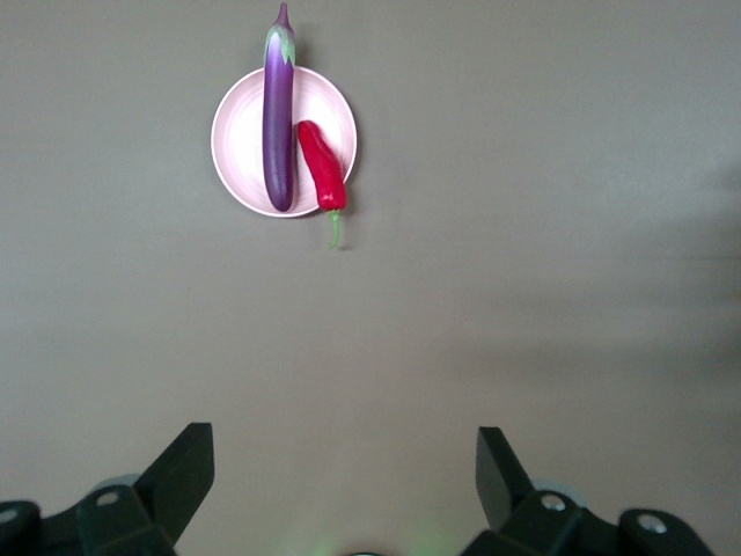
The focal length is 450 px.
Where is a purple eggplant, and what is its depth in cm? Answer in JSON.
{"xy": [278, 115], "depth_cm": 56.7}
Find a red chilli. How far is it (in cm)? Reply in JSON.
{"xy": [322, 167], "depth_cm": 57.7}
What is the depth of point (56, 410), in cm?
70.7
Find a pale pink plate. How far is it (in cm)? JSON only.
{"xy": [241, 145], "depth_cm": 62.5}
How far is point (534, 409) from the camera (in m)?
0.65
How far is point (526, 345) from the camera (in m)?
0.64
